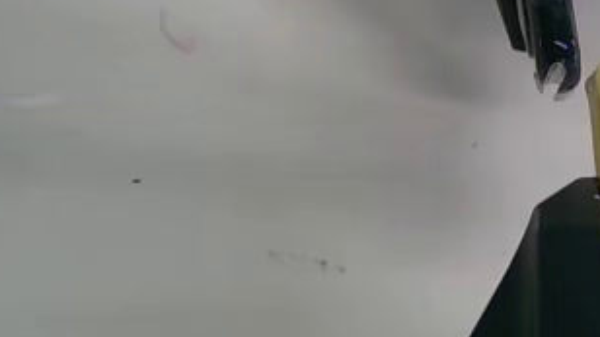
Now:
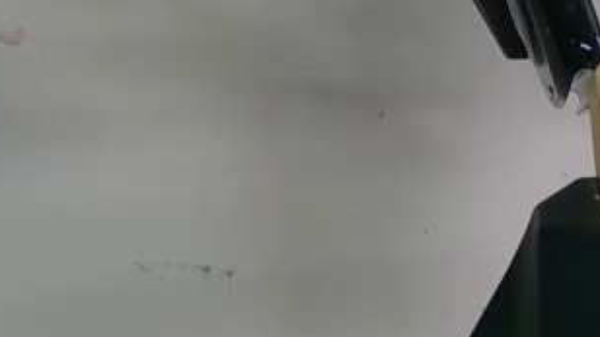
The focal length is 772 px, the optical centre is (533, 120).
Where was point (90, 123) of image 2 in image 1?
[241, 125]
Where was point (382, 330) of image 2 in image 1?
[462, 334]
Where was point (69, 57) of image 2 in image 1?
[229, 67]
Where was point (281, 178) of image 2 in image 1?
[388, 190]
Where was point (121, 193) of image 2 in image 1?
[261, 188]
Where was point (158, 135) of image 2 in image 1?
[294, 142]
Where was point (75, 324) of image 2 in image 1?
[218, 295]
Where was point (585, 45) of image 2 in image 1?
moved
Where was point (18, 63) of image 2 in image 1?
[190, 68]
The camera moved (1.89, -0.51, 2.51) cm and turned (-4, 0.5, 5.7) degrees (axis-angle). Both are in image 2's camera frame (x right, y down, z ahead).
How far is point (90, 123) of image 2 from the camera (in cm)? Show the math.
In image 1: (241, 125)
Lens distortion: small
Corrected for the turn = (241, 125) rotated by (4, -0.5, -5.7) degrees = (232, 101)
Disparity in x = 232 - 90 = 142 px
Pixels from centre = 232 - 533 = -301 px
Depth = (focal length * move right - pixels from centre * move ahead) / disparity = (772 * 1.89 - (-301) * 2.51) / 142 = (1459.08 - (-755.51)) / 142 = 2214.59 / 142 = 15.6 cm
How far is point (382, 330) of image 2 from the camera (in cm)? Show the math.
In image 1: (462, 334)
Lens distortion: small
Corrected for the turn = (462, 334) rotated by (4, -0.5, -5.7) degrees = (475, 283)
Disparity in x = 475 - 382 = 93 px
Pixels from centre = 475 - 533 = -58 px
Depth = (focal length * move right - pixels from centre * move ahead) / disparity = (772 * 1.89 - (-58) * 2.51) / 93 = (1459.08 - (-145.58)) / 93 = 1604.66 / 93 = 17.3 cm
